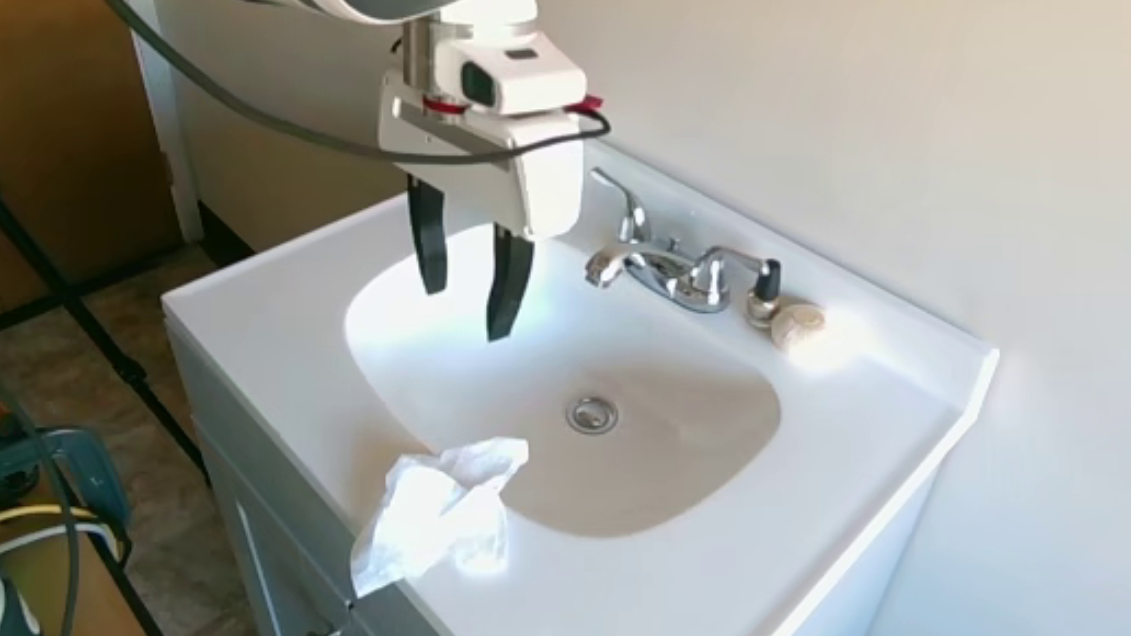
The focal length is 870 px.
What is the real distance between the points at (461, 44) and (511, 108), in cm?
5.9
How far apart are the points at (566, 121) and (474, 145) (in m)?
0.069
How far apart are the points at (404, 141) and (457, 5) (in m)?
0.165
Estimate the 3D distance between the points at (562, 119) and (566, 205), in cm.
5.3
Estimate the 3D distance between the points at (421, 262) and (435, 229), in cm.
3.0
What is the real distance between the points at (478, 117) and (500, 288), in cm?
12.2
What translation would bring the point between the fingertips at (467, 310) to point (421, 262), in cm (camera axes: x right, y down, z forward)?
-3.7, -3.5, 1.8
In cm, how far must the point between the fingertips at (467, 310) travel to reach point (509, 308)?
5.7
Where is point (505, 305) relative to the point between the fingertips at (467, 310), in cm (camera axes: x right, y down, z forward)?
3.1, -0.8, -4.9
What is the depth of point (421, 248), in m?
0.663
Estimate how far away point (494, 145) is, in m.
0.549
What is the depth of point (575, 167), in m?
0.536
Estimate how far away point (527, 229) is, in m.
0.533
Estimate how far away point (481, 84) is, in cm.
51.6
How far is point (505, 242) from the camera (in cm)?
56.9
